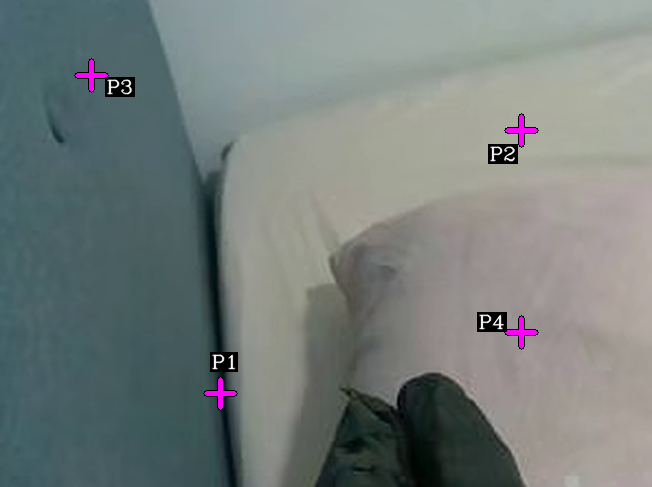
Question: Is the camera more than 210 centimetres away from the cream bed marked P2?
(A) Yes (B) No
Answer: B

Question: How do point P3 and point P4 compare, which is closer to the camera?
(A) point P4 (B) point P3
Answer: A

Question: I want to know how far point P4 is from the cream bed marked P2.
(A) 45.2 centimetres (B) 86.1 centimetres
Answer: A

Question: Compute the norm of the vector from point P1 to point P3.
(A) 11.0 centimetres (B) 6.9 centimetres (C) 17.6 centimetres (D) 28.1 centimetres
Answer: D

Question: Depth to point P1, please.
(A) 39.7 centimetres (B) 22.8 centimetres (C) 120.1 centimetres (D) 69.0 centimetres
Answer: D

